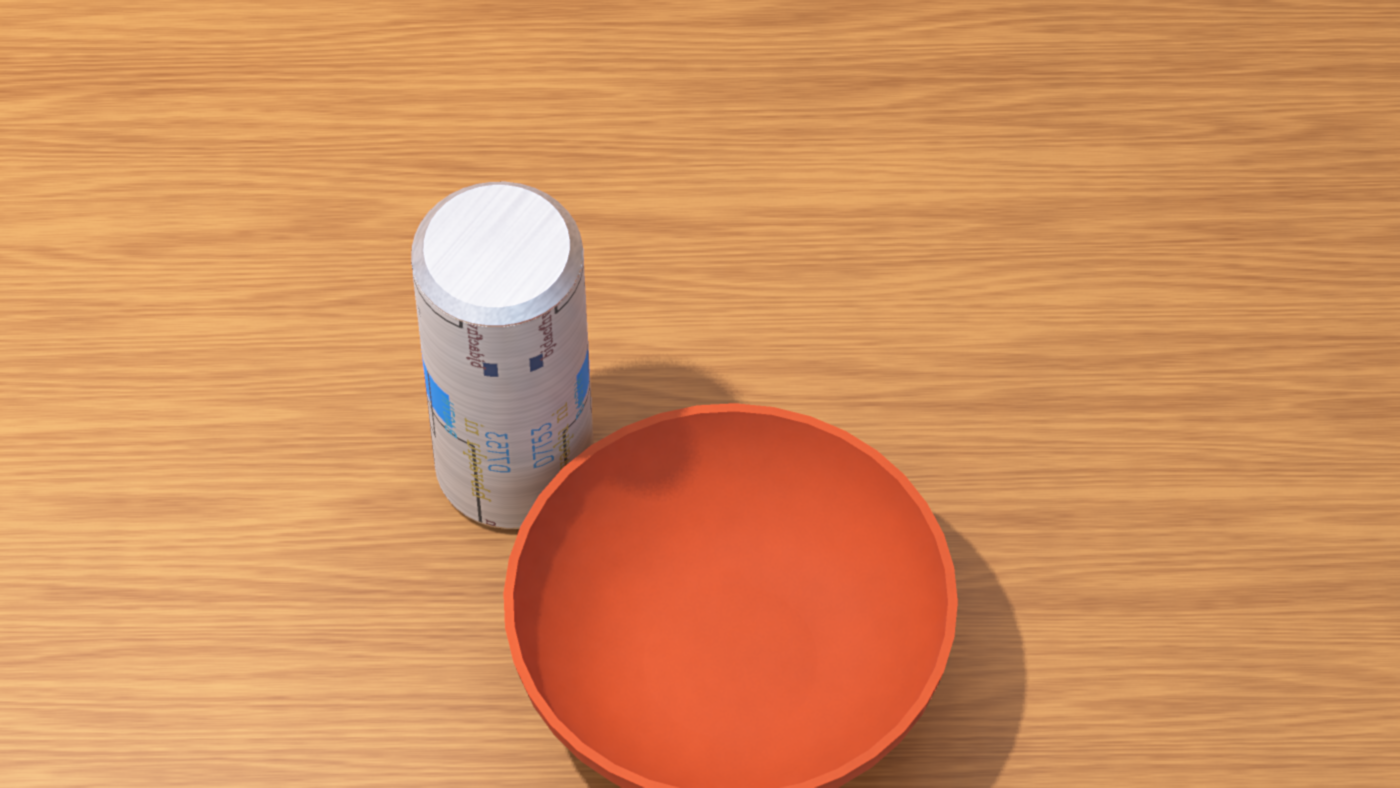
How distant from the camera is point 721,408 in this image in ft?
4.733

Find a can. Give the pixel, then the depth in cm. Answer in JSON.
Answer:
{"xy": [502, 346], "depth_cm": 137.1}

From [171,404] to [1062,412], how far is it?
0.300 meters

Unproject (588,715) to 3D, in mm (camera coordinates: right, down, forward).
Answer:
(-36, 103, 1422)

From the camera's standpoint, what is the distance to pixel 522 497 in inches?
57.14

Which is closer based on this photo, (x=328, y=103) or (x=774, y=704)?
(x=774, y=704)

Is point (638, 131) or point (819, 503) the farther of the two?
point (638, 131)

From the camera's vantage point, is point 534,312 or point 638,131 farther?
point 638,131

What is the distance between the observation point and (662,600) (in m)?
1.454

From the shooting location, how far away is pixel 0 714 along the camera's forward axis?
4.720ft

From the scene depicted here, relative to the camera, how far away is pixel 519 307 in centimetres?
136.1

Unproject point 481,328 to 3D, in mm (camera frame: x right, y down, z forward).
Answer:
(-67, -20, 1363)

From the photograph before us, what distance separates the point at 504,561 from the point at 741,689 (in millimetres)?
92

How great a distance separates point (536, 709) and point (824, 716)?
0.099m

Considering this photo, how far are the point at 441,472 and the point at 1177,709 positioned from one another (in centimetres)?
25.2

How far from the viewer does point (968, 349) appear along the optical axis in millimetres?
1508

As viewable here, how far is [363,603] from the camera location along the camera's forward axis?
4.787 ft

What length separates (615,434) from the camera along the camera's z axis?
1.438 meters
